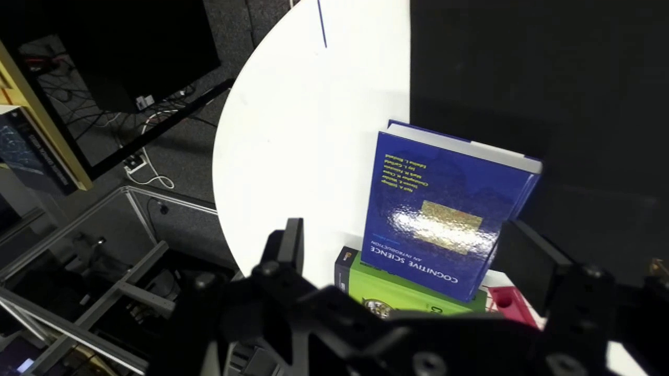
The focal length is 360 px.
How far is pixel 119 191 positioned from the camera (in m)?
2.42

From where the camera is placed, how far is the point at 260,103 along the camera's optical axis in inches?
21.11

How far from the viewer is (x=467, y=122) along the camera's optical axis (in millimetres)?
418

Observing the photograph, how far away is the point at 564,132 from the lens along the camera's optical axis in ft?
1.25

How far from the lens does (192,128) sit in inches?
71.40

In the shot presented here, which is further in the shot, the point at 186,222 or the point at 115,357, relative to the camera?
the point at 186,222

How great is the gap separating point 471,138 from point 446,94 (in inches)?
2.50

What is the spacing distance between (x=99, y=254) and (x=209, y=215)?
78.15 inches

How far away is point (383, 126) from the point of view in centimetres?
46.9

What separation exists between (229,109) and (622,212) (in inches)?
21.34

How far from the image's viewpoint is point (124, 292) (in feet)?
8.13

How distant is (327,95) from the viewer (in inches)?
18.84

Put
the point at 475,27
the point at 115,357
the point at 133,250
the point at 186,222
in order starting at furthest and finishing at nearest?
the point at 133,250 → the point at 186,222 → the point at 115,357 → the point at 475,27

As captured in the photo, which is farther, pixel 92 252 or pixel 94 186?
pixel 92 252

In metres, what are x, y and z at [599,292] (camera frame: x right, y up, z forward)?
(0.074, -0.029, 0.098)

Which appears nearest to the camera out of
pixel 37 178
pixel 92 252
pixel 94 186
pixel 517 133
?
pixel 517 133

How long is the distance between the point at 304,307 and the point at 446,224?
41.9 cm

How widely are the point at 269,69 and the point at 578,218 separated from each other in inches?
17.17

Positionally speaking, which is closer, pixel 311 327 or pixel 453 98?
pixel 311 327

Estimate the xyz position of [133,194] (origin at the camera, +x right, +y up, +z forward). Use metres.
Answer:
(-1.374, -0.049, 2.514)

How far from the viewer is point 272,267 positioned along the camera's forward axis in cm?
11.5

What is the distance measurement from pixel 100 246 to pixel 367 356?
3.99 meters

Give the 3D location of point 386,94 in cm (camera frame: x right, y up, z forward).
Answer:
(7.0, 11.4, 44.1)
